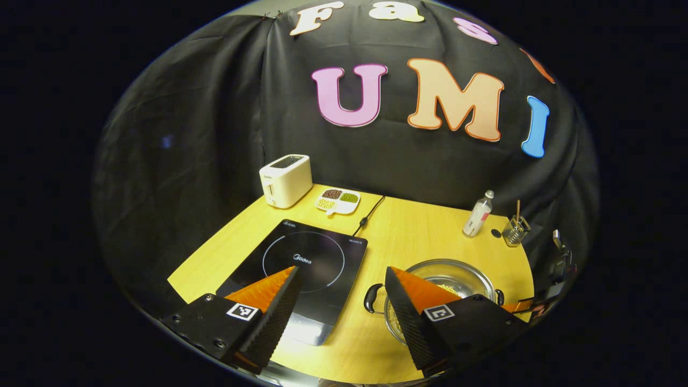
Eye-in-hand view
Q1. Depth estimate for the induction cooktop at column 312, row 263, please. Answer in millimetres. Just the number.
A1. 378

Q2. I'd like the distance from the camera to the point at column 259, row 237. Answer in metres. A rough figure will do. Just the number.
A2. 0.48

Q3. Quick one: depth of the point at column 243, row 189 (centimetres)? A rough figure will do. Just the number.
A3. 77

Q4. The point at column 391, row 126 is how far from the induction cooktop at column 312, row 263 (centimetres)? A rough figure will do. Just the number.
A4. 58

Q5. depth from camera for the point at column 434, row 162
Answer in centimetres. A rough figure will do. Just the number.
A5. 59

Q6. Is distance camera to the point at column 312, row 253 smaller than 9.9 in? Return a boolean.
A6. false

